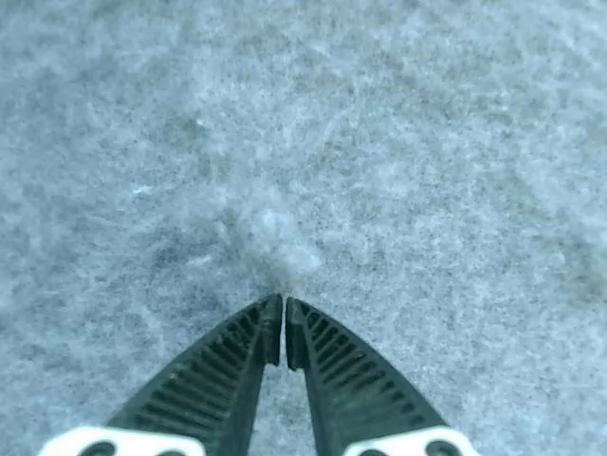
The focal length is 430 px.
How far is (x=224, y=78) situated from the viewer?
14.3 cm

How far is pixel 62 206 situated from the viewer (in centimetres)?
13.6

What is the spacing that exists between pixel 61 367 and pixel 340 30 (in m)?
0.14

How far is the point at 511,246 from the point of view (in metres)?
0.14

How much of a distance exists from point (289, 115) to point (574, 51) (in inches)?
4.01

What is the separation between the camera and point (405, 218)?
139mm

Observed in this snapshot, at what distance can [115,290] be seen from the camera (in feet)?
0.43

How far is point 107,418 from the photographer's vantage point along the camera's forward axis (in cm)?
12.8

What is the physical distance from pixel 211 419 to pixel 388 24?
133 mm

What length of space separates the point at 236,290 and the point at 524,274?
92 mm

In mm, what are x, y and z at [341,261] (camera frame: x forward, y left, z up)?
(136, -9, -11)

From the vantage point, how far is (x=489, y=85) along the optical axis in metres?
0.15

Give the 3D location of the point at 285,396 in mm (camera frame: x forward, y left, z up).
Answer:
(129, 9, -51)

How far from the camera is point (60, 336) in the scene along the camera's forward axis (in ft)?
0.43

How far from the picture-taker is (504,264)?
0.14m

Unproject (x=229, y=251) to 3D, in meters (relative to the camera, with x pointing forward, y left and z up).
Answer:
(0.135, 0.027, -0.007)

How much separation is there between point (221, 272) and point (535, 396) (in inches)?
4.12

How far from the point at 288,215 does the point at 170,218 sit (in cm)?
3.8
